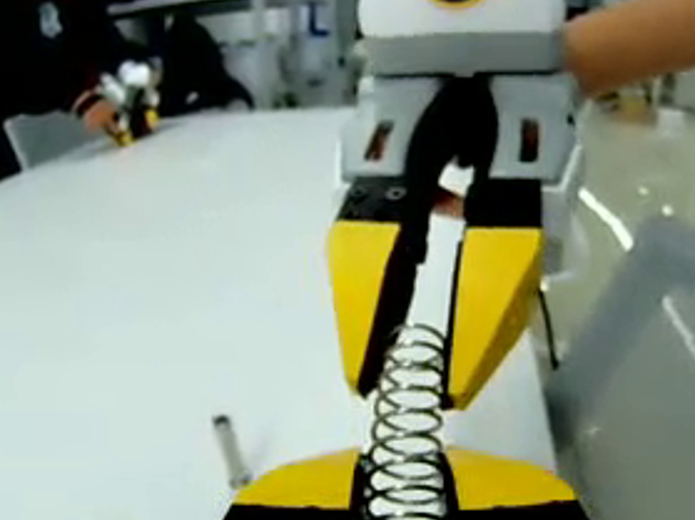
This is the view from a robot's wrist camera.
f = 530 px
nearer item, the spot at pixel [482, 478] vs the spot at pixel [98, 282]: The spot at pixel [482, 478]
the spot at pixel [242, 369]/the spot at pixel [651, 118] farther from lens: The spot at pixel [651, 118]
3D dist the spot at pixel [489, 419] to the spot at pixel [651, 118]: 522.3 cm
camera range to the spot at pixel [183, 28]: 223.0 cm
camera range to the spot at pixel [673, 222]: 31.1 cm
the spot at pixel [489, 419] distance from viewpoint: 37.3 cm
